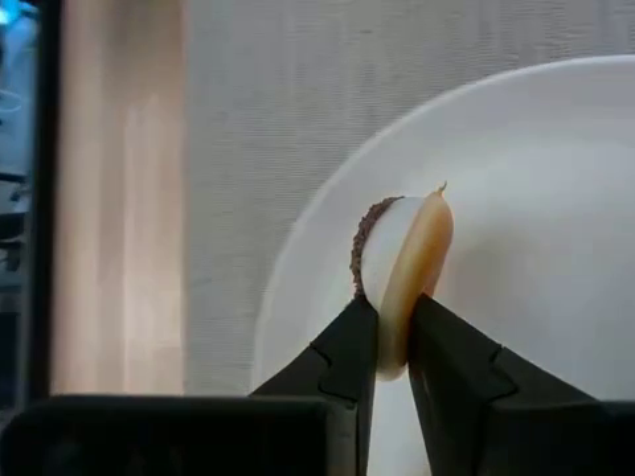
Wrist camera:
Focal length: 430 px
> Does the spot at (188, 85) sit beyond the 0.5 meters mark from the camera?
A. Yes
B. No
B.
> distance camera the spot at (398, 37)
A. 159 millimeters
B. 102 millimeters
A.
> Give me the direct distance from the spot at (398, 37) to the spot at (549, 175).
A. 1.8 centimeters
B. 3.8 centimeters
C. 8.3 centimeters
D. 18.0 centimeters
C.
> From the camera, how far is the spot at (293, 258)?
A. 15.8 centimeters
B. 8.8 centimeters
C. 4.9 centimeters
A.
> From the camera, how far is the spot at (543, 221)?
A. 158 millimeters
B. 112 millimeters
B.
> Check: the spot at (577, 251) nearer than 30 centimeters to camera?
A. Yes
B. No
A.
